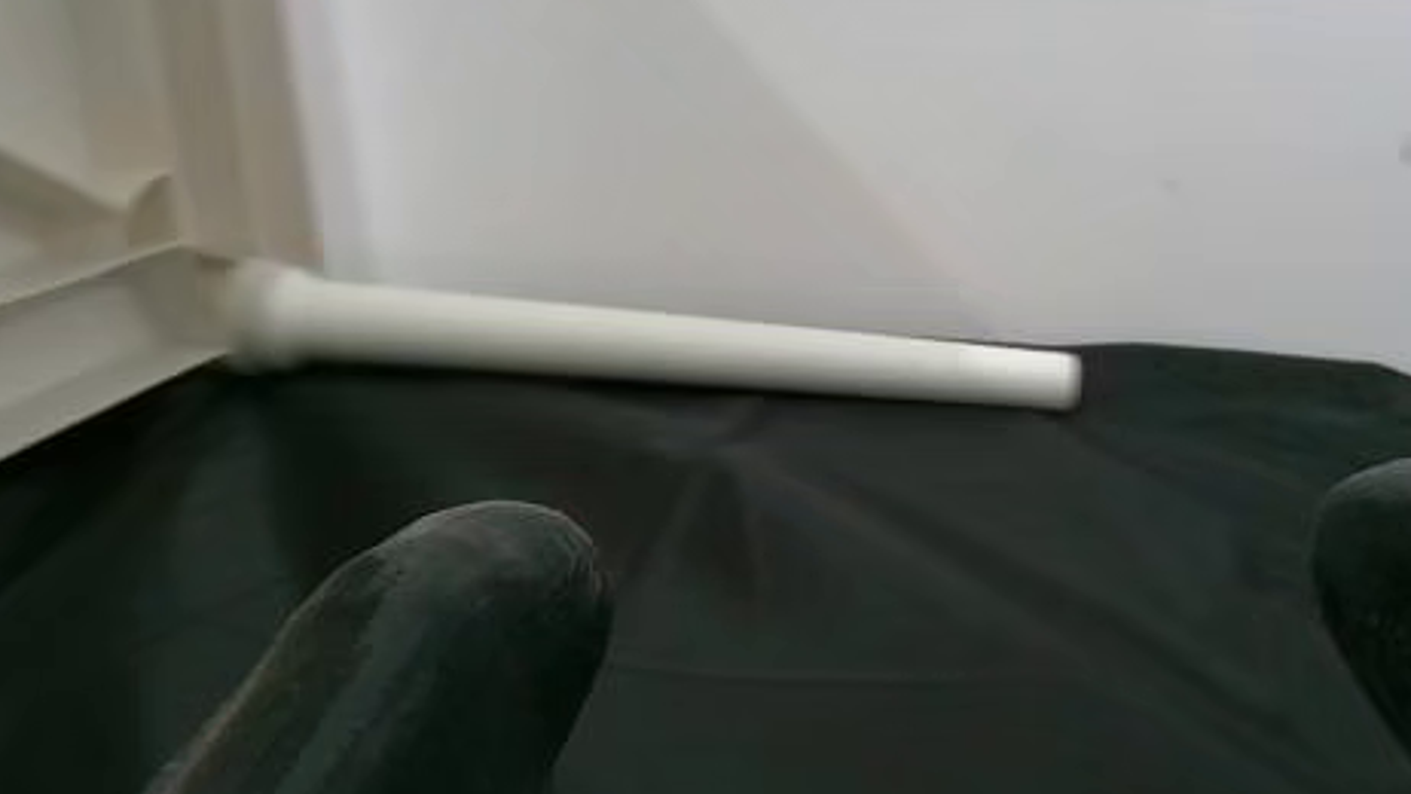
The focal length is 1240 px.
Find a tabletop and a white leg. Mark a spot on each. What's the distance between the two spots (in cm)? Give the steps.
Tabletop: pixel (71, 154), depth ≈ 45.6 cm
White leg: pixel (652, 337), depth ≈ 57.4 cm
Difference in the image plane ≈ 20.5 cm
Depth difference = 57.4 - 45.6 = 11.8 cm
Straight-line distance = sqrt(difference in the image plane^2 + depth difference^2) = sqrt(20.5^2 + 11.8^2) = 23.7 cm
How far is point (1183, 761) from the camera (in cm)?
35.1
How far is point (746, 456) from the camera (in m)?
0.49
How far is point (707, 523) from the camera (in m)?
0.43
